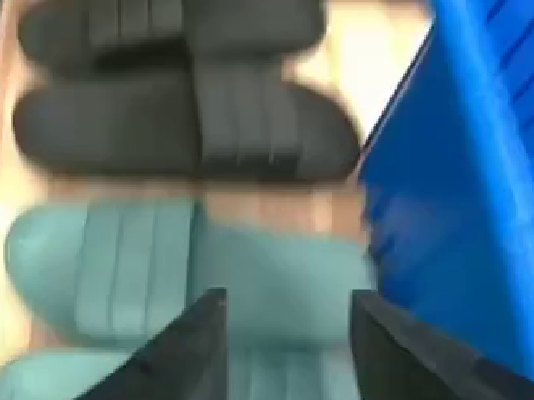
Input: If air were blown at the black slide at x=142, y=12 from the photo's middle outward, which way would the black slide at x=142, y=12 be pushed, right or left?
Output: Left
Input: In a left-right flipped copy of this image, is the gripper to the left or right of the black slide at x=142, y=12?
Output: Left
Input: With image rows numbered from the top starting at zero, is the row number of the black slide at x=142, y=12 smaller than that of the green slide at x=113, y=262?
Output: Yes
